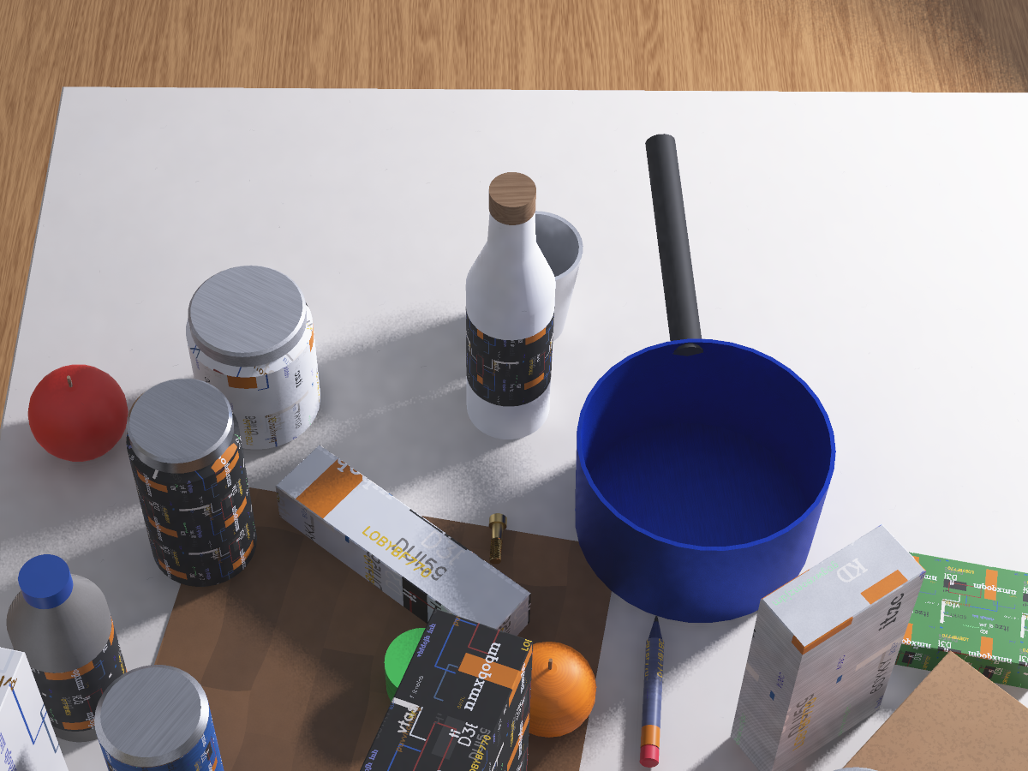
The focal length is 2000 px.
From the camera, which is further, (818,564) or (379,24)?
(379,24)

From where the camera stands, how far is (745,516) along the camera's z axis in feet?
4.548

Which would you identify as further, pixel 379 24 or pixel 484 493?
pixel 379 24

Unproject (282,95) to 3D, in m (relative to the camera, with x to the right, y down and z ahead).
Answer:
(-0.189, -0.236, 1.630)

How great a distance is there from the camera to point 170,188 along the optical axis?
1568mm

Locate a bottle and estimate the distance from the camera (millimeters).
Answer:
(510, 318), 1318 millimeters

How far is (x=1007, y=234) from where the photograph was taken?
1.552m

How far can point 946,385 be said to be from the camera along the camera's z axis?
1464mm

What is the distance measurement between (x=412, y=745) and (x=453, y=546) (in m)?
0.301

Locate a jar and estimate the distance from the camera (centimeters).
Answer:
(192, 481), 124.5 centimeters

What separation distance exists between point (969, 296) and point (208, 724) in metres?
0.682

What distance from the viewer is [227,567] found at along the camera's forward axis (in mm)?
1335

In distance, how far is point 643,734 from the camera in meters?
1.280

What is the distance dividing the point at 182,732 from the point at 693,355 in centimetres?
44.2

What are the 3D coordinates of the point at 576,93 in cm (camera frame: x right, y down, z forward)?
(5.1, -23.8, 163.6)

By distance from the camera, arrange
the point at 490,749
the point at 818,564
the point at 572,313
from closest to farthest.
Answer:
1. the point at 490,749
2. the point at 818,564
3. the point at 572,313

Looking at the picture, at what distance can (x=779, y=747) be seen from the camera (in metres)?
1.235

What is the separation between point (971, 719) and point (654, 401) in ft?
1.027

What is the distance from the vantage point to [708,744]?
1288 millimetres
